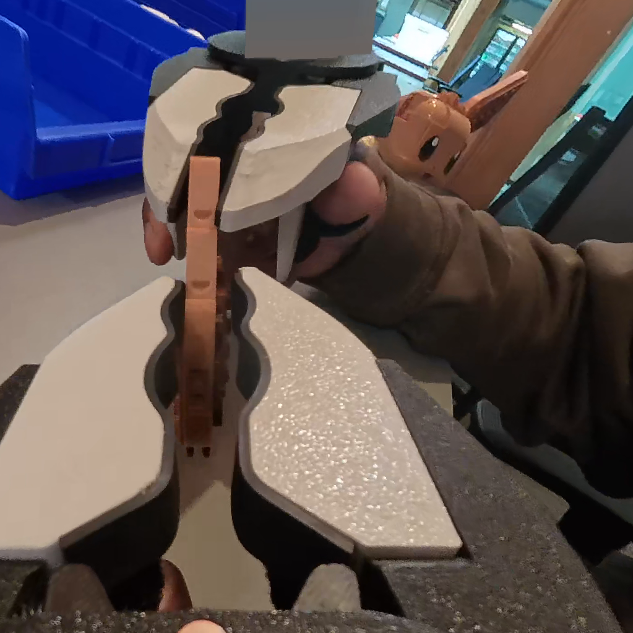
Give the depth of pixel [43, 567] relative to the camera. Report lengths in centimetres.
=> About 5.6 cm
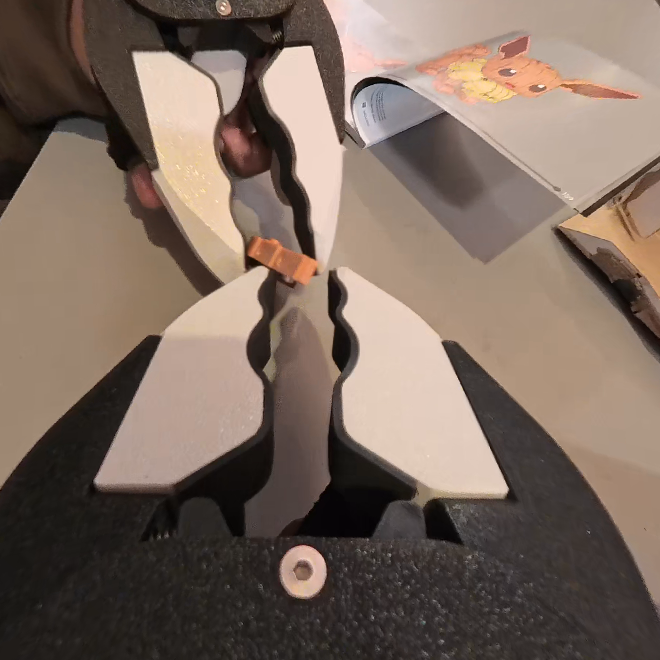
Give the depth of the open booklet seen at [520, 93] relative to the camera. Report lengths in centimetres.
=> About 21.4 cm
